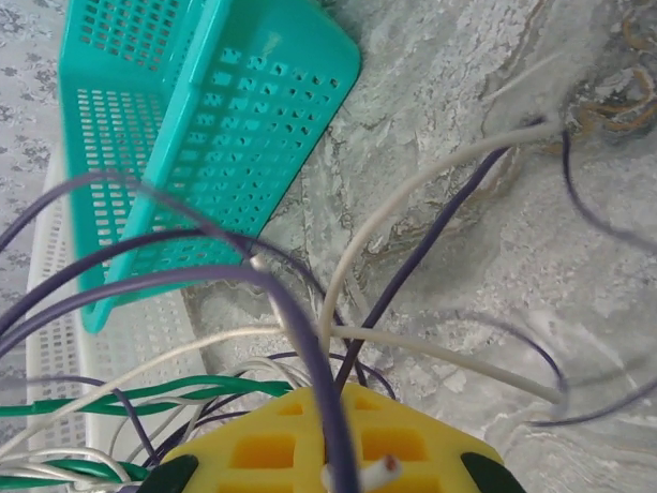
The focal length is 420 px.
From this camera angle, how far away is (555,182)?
0.157 meters

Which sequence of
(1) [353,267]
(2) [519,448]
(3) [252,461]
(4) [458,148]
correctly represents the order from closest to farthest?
(3) [252,461], (2) [519,448], (4) [458,148], (1) [353,267]

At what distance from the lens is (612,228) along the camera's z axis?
14.2cm

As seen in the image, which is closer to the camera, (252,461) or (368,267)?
(252,461)

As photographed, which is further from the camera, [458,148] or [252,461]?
[458,148]

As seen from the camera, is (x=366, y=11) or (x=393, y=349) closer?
(x=393, y=349)

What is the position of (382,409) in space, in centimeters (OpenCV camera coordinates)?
(1.0, 3.0, 7.8)

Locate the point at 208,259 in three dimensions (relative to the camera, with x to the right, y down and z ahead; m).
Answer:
(-0.082, 0.009, 0.287)

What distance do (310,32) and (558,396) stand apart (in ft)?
0.609

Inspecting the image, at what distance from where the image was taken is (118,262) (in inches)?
8.68

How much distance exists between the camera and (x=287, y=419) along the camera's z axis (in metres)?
0.075

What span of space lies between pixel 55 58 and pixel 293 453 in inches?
21.61

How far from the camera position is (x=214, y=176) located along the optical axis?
0.731ft

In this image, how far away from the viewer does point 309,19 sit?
0.193 meters

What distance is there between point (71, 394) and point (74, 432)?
5.2cm

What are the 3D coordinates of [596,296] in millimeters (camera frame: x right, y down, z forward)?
(93, 17, 144)

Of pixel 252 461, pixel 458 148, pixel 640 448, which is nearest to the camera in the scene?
pixel 252 461

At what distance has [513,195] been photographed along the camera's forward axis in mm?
169

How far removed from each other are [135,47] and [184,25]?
0.060 m

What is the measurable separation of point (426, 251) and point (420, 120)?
6.5cm

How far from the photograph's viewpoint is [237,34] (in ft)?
0.546

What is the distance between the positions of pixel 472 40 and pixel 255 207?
15.9 centimetres

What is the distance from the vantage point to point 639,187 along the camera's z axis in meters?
0.137
